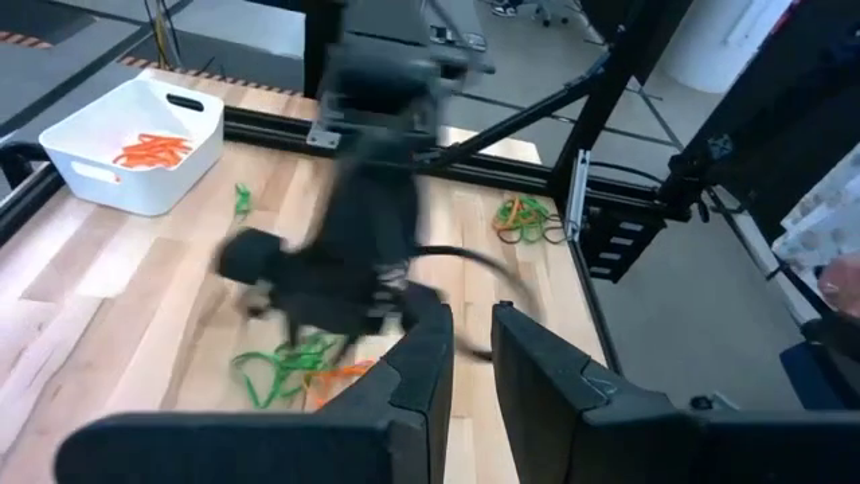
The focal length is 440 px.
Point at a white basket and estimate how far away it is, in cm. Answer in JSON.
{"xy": [151, 106], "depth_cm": 64.8}
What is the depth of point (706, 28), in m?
3.90
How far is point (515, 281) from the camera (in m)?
0.63
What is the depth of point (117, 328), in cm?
44.6
